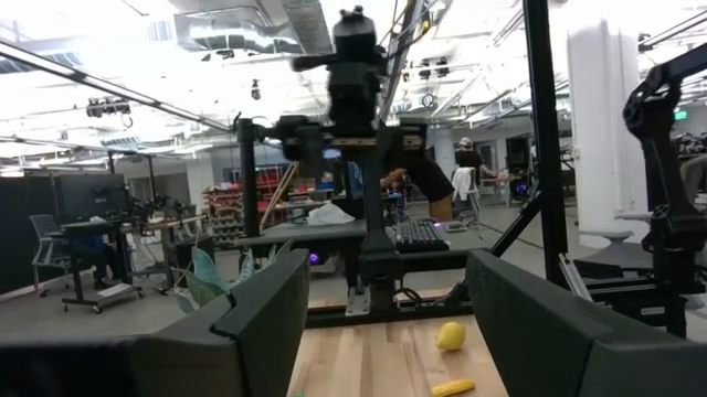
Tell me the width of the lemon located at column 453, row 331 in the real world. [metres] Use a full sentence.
A gripper closing on the lemon located at column 453, row 331 needs an opening of about 0.043 m.

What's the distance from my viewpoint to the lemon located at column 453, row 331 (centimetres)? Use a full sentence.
Measured from the camera, the lemon located at column 453, row 331 is 56.4 cm away.

